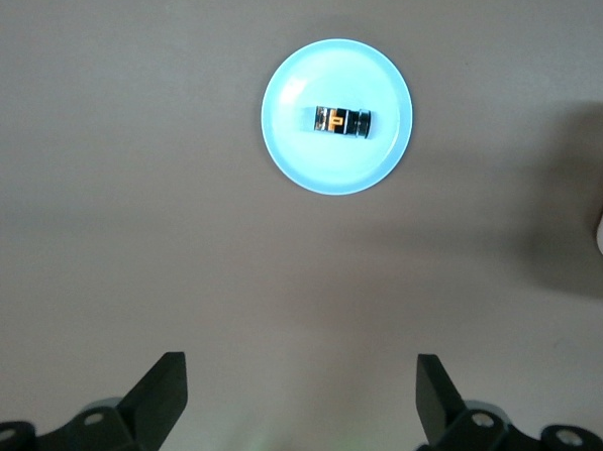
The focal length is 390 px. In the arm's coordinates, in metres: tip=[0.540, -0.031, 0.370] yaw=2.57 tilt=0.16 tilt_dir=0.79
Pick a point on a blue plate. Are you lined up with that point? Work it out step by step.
Blue plate: pixel (344, 74)
Spot straight below the gripper: (327, 205)
Offset right in the image ≈ 0.026 m
Offset up in the image ≈ 0.165 m
Image right, in the arm's axes = (cos(yaw), sin(yaw)) = (cos(2.57), sin(2.57)) = (-0.841, 0.541)
Image up, in the arm's axes = (-sin(yaw), cos(yaw)) = (-0.541, -0.841)
Move = offset right × image right + offset up × image up = 0.026 × (-0.841, 0.541) + 0.165 × (-0.541, -0.841) = (-0.111, -0.125) m
New position = tip + move = (0.540, -0.031) + (-0.111, -0.125) = (0.429, -0.156) m
Length of the move = √((-0.111)² + (-0.125)²) = 0.167 m
Lined up (within 0.02 m)? 0.167 ≥ 0.02, so no
